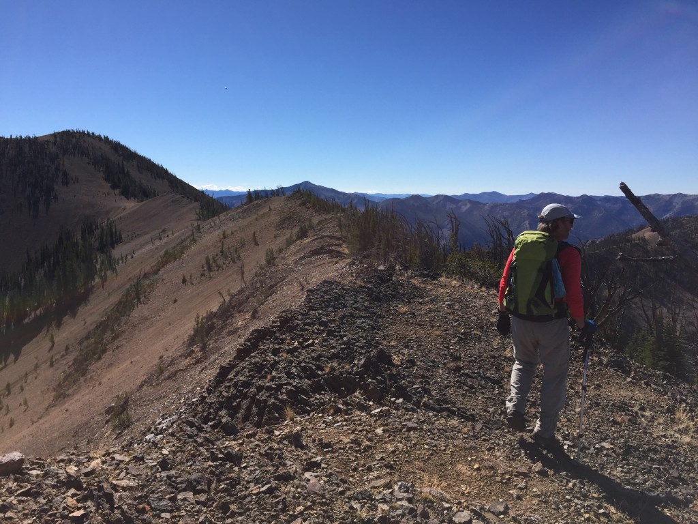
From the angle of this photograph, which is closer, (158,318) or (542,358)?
(542,358)

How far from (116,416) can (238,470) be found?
15.8 feet

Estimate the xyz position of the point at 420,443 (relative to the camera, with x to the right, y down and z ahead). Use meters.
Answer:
(0.64, 1.61, 3.86)

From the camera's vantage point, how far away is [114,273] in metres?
22.5

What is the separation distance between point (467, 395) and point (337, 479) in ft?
6.90

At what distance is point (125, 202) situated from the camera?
5425cm

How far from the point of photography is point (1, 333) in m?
20.6

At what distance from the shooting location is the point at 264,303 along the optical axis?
28.5 ft

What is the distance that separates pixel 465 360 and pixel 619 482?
7.47ft

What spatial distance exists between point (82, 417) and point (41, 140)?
8029 cm

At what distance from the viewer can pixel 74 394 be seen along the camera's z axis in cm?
1088

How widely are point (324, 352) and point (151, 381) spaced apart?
172 inches

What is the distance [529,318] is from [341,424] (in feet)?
6.61

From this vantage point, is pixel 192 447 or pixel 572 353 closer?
pixel 192 447

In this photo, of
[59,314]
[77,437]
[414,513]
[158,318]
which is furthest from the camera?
[59,314]

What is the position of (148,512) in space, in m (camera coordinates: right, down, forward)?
(-1.34, 1.67, 2.89)

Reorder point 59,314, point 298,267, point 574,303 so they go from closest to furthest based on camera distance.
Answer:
point 574,303
point 298,267
point 59,314

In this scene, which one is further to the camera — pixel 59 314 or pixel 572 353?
pixel 59 314

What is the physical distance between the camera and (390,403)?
181 inches

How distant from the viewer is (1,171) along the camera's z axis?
60.6 meters

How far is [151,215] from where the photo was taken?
39406 millimetres

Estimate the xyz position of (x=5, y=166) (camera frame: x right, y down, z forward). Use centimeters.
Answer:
(-4872, -1360, 6166)

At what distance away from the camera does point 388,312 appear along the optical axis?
6.91 m
